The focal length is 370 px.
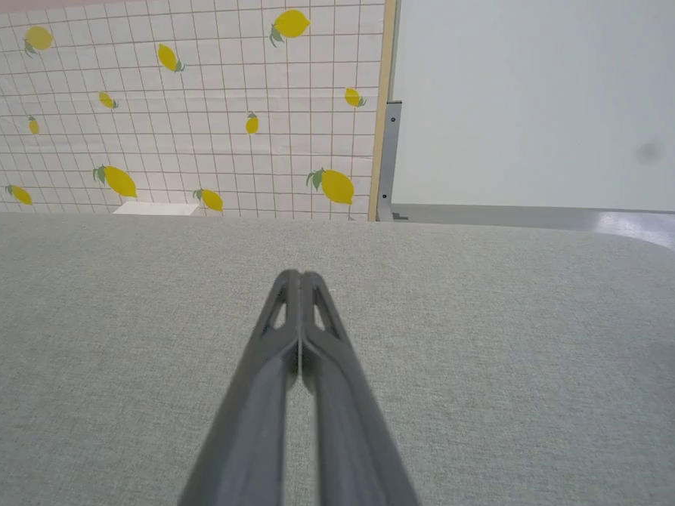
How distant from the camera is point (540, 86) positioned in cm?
96.0

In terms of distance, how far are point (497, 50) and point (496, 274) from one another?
2.577ft

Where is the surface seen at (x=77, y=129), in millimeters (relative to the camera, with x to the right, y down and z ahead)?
(-662, -318, 867)

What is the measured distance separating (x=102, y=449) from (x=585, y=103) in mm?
1177

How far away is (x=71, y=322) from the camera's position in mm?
269

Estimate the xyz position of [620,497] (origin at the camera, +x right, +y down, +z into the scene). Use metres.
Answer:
(0.137, 0.119, 0.195)

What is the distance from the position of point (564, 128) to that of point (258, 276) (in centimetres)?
99.6

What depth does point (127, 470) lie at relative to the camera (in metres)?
0.185

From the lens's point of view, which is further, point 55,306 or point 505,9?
point 505,9

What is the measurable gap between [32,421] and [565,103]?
46.15 inches

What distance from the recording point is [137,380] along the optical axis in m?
0.230

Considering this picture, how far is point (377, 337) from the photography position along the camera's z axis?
0.902 ft

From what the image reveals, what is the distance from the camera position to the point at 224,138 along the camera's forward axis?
0.873 metres

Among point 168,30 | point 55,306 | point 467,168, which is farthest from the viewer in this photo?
point 467,168

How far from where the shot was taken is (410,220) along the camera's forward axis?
1.169 m

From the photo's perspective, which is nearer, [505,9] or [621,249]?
[621,249]

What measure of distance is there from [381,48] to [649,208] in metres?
0.896

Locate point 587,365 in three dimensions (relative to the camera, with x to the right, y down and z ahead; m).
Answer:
(0.164, 0.074, 0.268)

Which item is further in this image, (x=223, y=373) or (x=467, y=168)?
(x=467, y=168)

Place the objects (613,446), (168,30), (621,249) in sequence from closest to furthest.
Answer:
(613,446)
(621,249)
(168,30)

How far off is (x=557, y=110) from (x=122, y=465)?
1.139 metres

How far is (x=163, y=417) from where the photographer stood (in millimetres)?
212

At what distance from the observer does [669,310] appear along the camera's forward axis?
331 mm
